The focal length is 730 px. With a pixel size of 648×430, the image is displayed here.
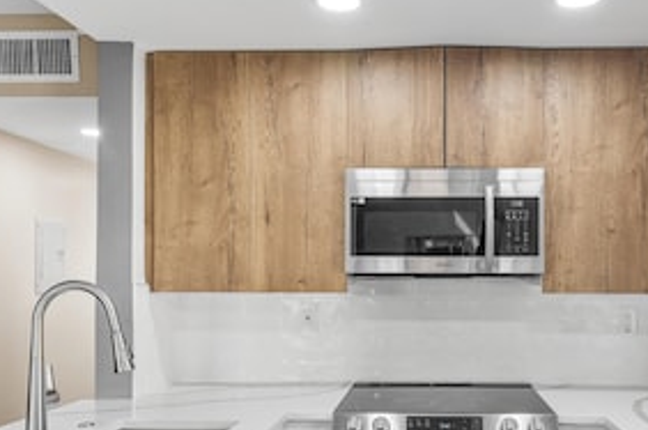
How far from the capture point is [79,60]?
10.5 ft

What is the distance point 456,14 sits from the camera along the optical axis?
8.06 ft

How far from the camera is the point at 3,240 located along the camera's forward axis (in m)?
4.12

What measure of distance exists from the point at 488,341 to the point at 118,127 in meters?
1.67

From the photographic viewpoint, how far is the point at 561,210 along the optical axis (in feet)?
8.83

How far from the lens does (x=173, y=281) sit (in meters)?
2.89

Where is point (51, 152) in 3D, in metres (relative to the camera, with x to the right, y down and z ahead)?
(-1.63, -0.36, 4.72)

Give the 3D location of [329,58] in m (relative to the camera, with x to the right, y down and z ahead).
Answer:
(0.04, -0.59, 2.86)

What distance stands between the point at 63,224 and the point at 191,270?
7.21 ft

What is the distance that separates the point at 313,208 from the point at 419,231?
1.40 ft

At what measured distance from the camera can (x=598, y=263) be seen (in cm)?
266

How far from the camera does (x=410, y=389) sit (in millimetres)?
2819

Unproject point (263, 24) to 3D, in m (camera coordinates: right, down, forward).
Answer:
(-0.20, -0.65, 2.62)

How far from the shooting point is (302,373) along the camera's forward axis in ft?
9.94

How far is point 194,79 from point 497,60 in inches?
46.0

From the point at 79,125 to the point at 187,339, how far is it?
1.29m

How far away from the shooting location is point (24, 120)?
12.1ft

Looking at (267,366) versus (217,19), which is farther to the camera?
(267,366)

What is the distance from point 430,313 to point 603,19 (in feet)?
4.28
